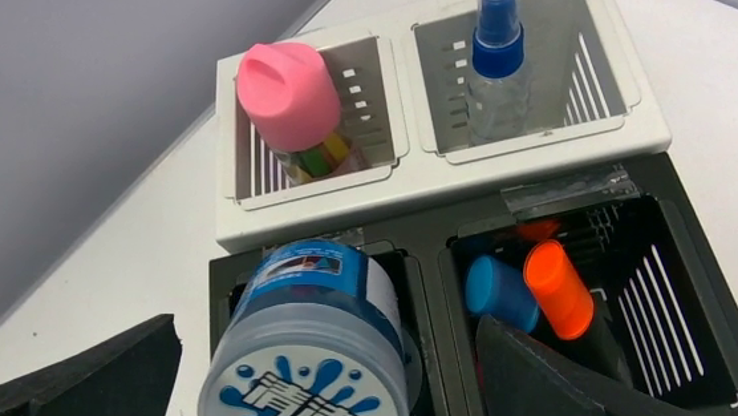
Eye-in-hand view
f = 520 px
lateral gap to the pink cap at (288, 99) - left: 0.8in
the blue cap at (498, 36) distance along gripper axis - 5.2in
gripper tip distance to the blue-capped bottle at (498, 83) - 6.1in
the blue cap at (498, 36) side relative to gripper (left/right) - right
